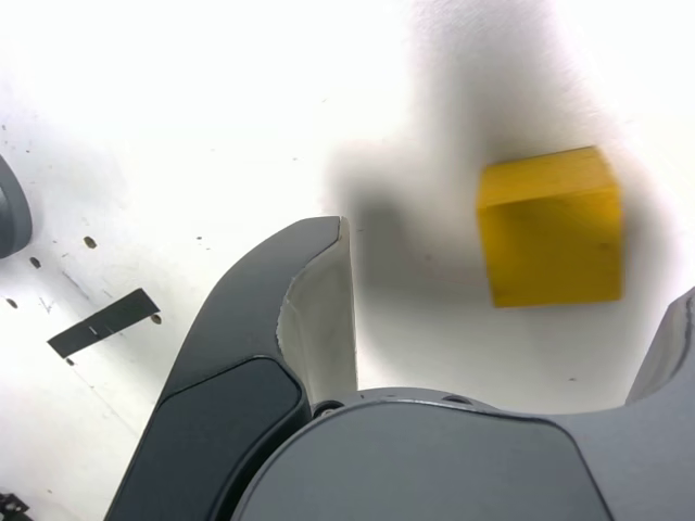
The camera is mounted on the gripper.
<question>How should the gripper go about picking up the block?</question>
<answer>Center the open fingers around the block, then close them gently on two opposite sides before lifting.</answer>
<question>depth from camera for point (586, 156)
Tell me briefly.</question>
<answer>Roughly 145 millimetres.</answer>
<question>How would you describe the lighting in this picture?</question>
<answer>Bright and overexposed, with soft shadows</answer>
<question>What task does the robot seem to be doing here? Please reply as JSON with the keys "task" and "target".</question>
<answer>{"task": "reaching to grasp a block", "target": "yellow block"}</answer>
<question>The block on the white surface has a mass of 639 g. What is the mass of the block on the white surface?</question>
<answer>639 g</answer>
<question>how far away is the yellow cube at (552, 227) from the camera in this shot
Tell me briefly.</question>
<answer>Around 130 millimetres.</answer>
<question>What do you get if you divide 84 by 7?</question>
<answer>Dividing 84 by 7 gives 12.</answer>
<question>Which of point (200, 414) and point (124, 418) is at the greater distance from the camera? Tell me briefly.</question>
<answer>point (124, 418)</answer>
<question>Let me know the depth of point (502, 125). Answer in a sentence.</question>
<answer>The depth is 157 millimetres.</answer>
